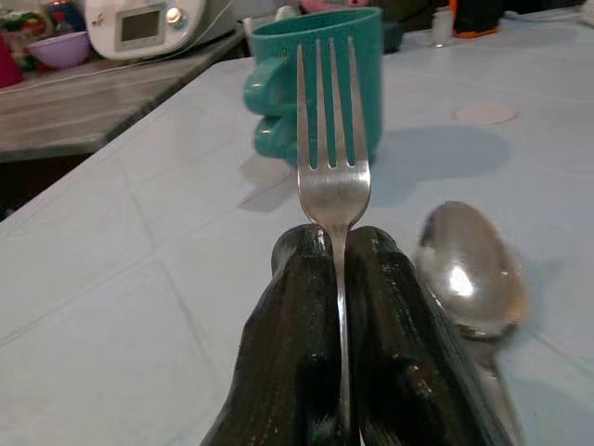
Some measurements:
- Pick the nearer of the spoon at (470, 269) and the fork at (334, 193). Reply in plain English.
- The fork is closer to the camera.
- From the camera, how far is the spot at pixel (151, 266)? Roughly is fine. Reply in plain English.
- The camera is 0.21 m from the spot at pixel (151, 266).
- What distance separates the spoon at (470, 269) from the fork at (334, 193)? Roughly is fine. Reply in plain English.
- The distance is about 0.07 m.
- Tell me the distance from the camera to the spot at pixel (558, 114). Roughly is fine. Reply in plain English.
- Maybe 0.29 m.
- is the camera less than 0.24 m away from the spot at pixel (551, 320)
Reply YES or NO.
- YES
